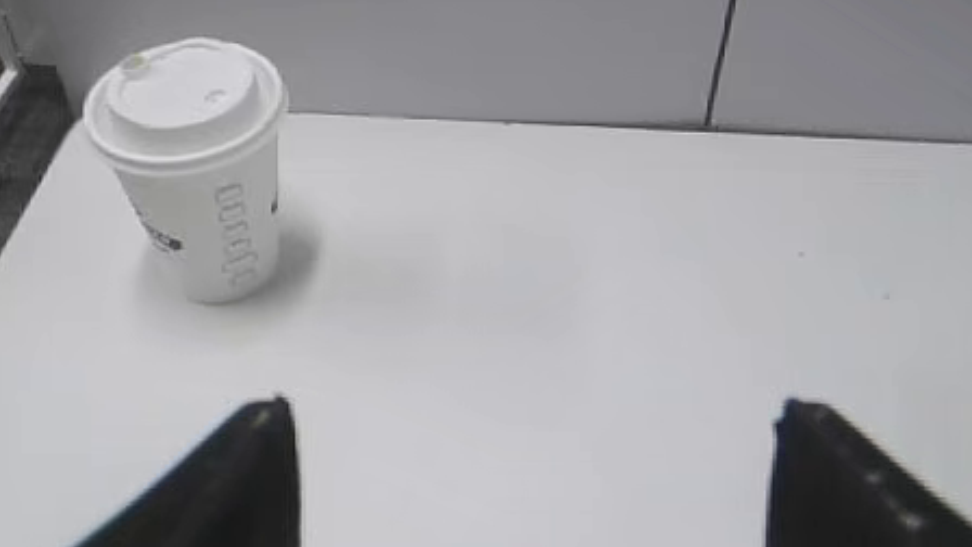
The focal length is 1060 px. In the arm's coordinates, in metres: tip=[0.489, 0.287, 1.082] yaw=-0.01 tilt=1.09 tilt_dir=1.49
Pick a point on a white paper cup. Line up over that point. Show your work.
White paper cup: pixel (183, 120)
Where the gripper would land: below the picture
Offset right in the picture ≈ -0.120 m
Offset up in the picture ≈ 0.282 m
Picture right, in the arm's axes = (cos(yaw), sin(yaw)) = (cos(-0.01), sin(-0.01)) = (1.000, -0.010)
Picture up, in the arm's axes = (-sin(yaw), cos(yaw)) = (0.010, 1.000)
Move = offset right × picture right + offset up × picture up = -0.120 × (1.000, -0.010) + 0.282 × (0.010, 1.000) = (-0.117, 0.283) m
New position = tip + move = (0.489, 0.287) + (-0.117, 0.283) = (0.372, 0.570) m
Length of the move = √((-0.117)² + 0.283²) = 0.306 m
Lined up before moving (within 0.02 m)? 0.306 ≥ 0.02, so no
